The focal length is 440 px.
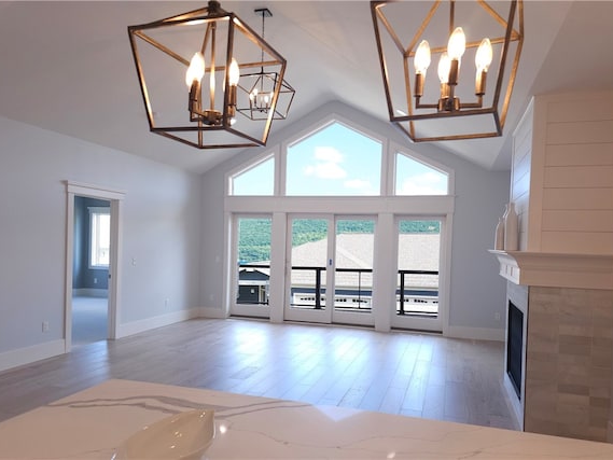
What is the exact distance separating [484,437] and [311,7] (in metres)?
3.30

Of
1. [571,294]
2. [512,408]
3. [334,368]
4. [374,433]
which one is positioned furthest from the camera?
[334,368]

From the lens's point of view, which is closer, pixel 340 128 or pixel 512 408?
pixel 512 408

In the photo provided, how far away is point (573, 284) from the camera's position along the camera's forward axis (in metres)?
3.05

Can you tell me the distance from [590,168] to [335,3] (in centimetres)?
218

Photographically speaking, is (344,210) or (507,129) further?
(344,210)

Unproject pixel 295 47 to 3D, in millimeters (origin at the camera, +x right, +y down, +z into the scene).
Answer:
(-125, -2140, 5126)

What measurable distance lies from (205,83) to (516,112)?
331 centimetres

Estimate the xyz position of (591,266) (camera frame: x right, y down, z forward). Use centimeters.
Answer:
(199, 26, 299)

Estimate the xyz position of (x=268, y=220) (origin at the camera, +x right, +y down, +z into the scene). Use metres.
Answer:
(-0.66, -0.17, 7.64)

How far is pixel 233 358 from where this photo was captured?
5098mm

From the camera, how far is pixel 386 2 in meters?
1.11

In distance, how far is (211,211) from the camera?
782 centimetres

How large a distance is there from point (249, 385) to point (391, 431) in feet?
10.7

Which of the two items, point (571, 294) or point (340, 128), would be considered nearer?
point (571, 294)

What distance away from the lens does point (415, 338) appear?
630 centimetres

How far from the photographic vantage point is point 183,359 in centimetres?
502

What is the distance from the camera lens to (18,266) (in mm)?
4639

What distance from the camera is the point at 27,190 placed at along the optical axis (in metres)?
4.72

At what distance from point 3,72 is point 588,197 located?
4.94 m

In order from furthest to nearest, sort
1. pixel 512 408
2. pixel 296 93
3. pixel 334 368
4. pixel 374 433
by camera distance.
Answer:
pixel 296 93, pixel 334 368, pixel 512 408, pixel 374 433

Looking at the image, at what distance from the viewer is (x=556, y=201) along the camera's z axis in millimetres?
3140

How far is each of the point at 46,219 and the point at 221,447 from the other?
4.79 m
